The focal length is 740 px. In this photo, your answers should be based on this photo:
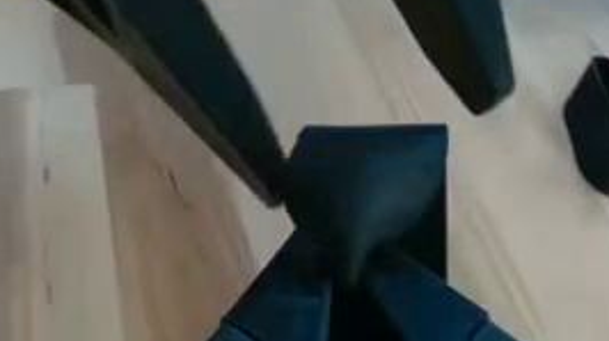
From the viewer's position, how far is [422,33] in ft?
0.42

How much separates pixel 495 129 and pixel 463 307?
0.23m

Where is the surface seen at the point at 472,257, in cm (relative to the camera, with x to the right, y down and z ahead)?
(5.7, 2.9, 25.7)

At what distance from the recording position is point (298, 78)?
0.29m

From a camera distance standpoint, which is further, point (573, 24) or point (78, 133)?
point (573, 24)

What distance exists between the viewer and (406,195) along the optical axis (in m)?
0.10

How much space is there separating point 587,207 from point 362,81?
9.7 centimetres

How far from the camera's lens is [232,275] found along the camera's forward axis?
237mm

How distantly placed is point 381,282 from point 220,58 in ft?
0.14

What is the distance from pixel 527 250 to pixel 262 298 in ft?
0.67

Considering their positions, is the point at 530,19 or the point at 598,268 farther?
the point at 530,19

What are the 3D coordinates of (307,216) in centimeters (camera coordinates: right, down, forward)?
(0.0, 0.6, 10.0)

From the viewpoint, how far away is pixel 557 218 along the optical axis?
274 mm

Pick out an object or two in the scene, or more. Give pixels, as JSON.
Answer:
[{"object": "black rubber band", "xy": [365, 204]}]

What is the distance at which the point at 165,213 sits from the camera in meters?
0.25

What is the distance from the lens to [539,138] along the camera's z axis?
29.7cm

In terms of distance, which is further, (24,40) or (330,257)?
(24,40)

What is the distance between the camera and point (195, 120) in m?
0.11
